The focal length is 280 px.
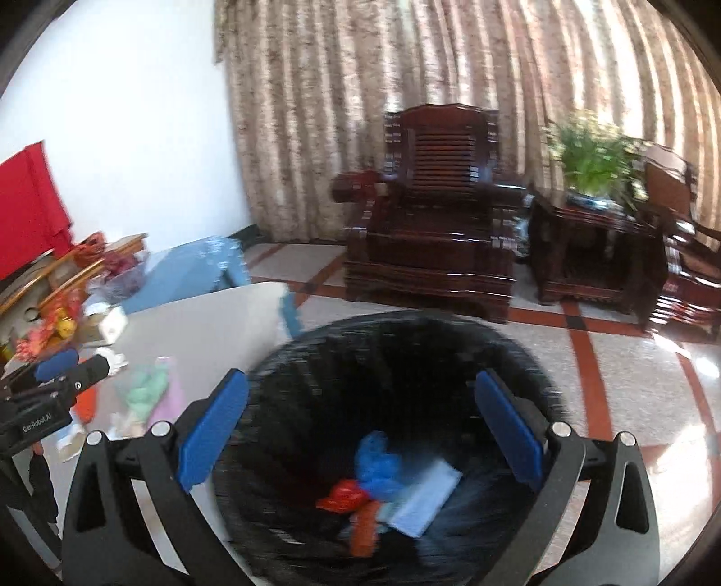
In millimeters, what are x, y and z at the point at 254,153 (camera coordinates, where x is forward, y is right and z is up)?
(2132, -973, 1286)

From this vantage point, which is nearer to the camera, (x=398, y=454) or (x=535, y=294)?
(x=398, y=454)

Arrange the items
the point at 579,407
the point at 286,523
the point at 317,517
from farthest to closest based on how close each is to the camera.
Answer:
the point at 579,407 > the point at 317,517 > the point at 286,523

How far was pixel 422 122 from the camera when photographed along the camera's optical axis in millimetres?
1402

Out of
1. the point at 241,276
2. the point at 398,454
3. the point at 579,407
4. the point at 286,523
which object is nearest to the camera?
the point at 286,523

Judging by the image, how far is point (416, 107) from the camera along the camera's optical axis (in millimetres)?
1397

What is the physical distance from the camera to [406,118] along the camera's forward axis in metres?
1.428

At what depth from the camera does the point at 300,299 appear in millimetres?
1480

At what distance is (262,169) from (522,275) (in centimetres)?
211.3

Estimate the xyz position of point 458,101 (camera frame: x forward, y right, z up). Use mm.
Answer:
(1296, 580, 1176)

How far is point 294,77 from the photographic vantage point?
1.611 meters

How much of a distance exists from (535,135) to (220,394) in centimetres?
187.0

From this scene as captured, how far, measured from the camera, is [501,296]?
1040 millimetres

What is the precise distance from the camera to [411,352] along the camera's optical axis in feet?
1.129

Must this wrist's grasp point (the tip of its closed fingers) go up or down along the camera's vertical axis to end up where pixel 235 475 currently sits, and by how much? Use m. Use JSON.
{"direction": "down", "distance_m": 0.123}

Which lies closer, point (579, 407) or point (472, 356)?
point (472, 356)

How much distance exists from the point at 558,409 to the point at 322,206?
6.939 feet

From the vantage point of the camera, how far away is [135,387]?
0.992ft

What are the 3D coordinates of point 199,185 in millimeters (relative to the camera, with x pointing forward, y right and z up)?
(1937, -1392, 947)

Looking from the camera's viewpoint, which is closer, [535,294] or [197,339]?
[197,339]

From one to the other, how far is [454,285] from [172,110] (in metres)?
2.427

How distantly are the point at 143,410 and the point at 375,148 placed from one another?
190.7 centimetres

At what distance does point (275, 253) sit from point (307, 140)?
3.114 feet

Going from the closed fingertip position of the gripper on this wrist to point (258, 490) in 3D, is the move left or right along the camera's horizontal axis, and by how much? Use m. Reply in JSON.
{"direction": "left", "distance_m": 0.101}

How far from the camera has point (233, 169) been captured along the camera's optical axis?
2240mm

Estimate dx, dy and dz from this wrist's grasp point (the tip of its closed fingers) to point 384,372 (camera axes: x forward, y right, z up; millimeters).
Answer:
(228, 29, -65)

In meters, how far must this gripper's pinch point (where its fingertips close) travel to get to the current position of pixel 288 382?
0.212
